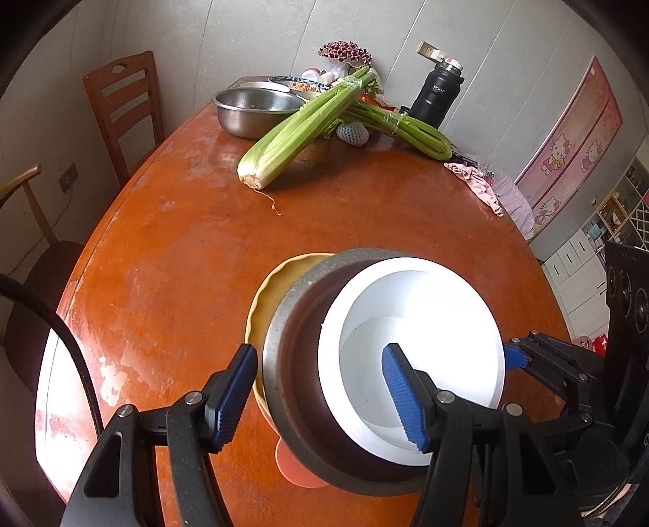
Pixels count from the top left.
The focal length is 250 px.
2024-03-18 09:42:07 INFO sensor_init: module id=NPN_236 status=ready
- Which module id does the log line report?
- NPN_236
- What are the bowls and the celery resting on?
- A glossy reddish-brown wooden table
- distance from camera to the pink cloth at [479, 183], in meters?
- 0.513 metres.
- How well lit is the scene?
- It is brightly and fairly evenly lit, with some glare on the left side of the tabletop.
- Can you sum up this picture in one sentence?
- Black gripper fingers with blue pads reach toward a stack of bowls on a table, with celery, a bottle and more dishes farther back.
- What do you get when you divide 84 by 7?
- Dividing 84 by 7 gives 12.
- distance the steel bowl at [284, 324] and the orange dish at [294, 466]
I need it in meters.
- 0.088 metres.
